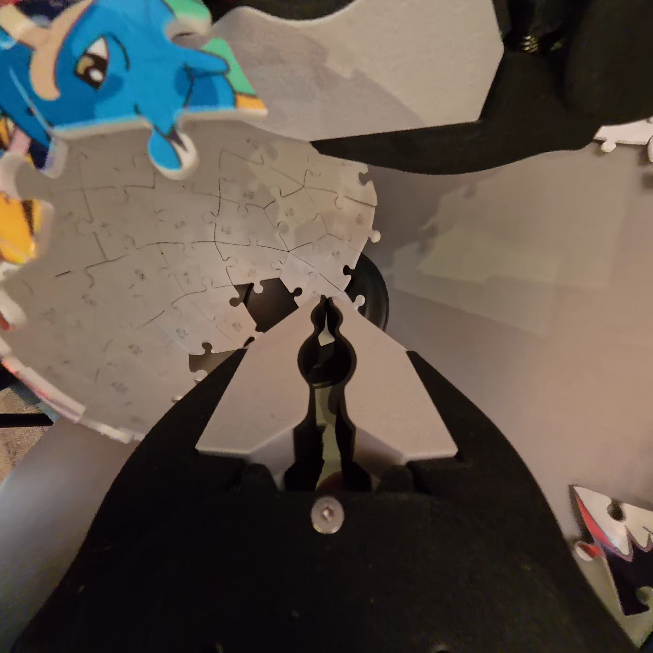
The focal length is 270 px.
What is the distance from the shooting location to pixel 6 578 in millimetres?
172

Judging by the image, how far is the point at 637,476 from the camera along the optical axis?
0.11 meters

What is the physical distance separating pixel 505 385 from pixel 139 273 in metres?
0.17

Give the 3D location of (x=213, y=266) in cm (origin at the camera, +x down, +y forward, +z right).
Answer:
(-3.3, 14.9, -6.2)

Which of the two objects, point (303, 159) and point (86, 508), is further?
point (86, 508)

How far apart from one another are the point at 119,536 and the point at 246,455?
0.98 inches

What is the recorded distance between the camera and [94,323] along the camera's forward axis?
9.3cm

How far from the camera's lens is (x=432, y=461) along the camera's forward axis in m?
0.06

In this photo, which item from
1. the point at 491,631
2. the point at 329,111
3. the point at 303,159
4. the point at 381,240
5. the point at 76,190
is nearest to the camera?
the point at 491,631

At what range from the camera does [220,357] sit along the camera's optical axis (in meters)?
0.15

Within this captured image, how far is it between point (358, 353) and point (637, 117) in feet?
0.29

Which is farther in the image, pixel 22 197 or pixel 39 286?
pixel 39 286

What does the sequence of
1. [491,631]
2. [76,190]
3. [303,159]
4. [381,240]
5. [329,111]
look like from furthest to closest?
[381,240], [303,159], [76,190], [329,111], [491,631]

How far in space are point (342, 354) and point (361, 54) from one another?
85 mm

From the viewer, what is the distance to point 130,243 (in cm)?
11.5

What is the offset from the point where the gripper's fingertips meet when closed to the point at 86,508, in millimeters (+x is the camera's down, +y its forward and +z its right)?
(128, 18, -150)

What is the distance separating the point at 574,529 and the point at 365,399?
110 millimetres

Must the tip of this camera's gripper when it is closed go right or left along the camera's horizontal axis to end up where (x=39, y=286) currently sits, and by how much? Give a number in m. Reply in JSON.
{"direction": "left", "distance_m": 0.079}

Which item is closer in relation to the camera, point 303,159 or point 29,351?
point 29,351

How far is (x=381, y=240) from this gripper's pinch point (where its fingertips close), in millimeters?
50

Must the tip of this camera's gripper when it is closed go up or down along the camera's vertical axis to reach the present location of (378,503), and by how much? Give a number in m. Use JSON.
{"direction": "down", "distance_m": 0.048}

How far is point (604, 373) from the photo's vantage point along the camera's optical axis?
118mm

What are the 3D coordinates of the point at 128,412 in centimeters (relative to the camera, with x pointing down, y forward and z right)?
(2.4, 7.5, -5.4)

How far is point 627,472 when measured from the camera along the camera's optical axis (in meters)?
0.11

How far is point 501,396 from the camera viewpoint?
12.7 centimetres

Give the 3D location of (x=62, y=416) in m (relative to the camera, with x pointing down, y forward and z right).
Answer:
(0.064, 0.195, -0.188)

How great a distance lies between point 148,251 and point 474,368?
0.528ft
